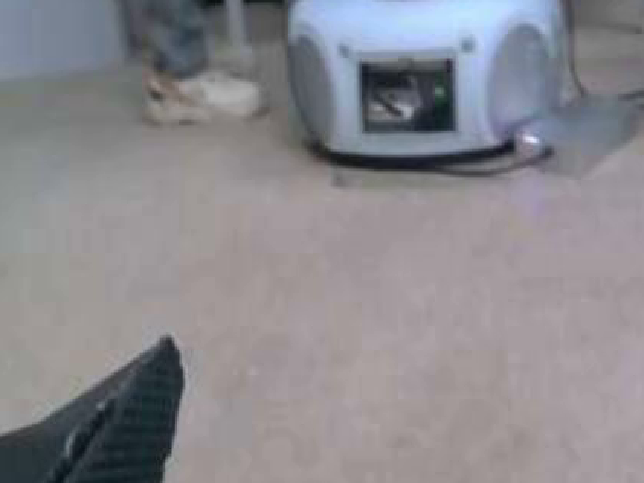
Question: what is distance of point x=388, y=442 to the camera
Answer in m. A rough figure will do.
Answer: 0.72 m

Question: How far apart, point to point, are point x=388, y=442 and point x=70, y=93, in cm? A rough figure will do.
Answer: 131 cm

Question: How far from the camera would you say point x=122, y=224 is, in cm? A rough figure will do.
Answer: 120 cm

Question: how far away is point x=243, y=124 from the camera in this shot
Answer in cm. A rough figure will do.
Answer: 152 cm

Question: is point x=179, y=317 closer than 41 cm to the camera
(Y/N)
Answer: N

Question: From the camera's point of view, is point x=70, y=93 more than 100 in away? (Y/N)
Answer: N

